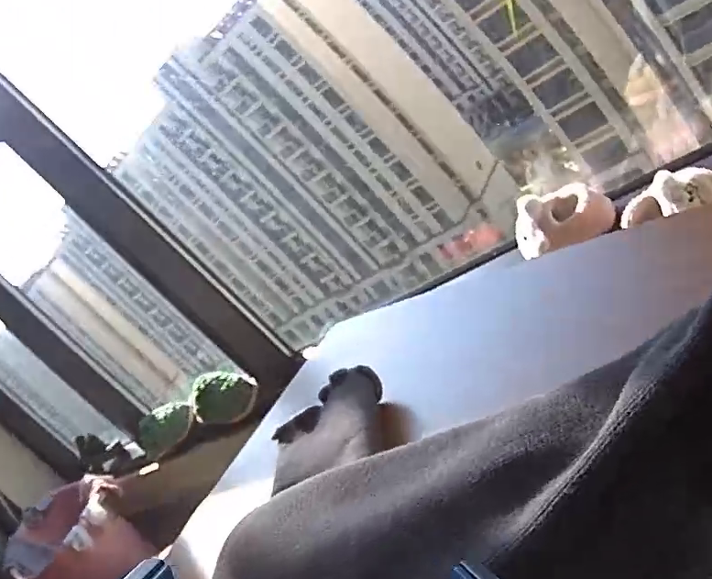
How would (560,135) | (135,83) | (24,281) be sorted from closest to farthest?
(560,135) → (135,83) → (24,281)

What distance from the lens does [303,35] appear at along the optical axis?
110.3cm

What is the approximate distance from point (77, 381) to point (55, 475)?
757 mm

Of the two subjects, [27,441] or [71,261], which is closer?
[71,261]

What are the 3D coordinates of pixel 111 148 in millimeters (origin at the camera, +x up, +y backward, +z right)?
(315, -1389, -511)

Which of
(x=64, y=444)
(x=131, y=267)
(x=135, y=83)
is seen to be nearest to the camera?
(x=135, y=83)

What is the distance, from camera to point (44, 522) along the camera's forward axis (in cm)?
212.1

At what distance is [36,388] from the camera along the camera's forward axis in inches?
91.46

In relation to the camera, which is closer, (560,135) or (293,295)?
(560,135)

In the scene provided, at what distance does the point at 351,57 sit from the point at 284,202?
0.339 meters

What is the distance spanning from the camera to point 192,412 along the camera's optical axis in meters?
1.706

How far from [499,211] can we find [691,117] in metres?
0.375

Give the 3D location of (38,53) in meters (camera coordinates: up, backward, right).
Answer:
(0.522, -1.287, -0.649)

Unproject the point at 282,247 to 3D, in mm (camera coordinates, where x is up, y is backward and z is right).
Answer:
(87, -1394, -147)

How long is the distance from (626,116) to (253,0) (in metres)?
0.625

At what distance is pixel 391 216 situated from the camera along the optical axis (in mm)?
1258

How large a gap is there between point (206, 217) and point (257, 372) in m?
0.371

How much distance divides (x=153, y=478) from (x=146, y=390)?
27.0 cm

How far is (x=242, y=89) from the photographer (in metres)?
1.203

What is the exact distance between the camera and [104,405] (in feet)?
6.607

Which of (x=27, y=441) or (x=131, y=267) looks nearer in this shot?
(x=131, y=267)

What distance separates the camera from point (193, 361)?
5.709ft

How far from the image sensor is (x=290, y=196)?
4.313 feet
